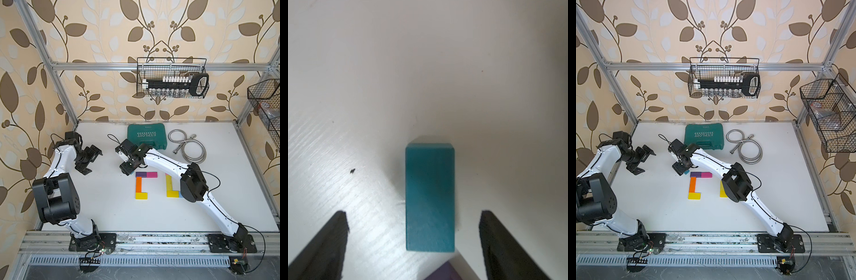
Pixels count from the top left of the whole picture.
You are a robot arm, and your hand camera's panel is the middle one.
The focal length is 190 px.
(1) Is the loose teal block at 430,198 rightward of where the gripper currently is?
Solution: Yes.
(2) distance camera the loose teal block at 430,198
Answer in inches. Roughly is fine. Tell me briefly.
Solution: About 4 in.
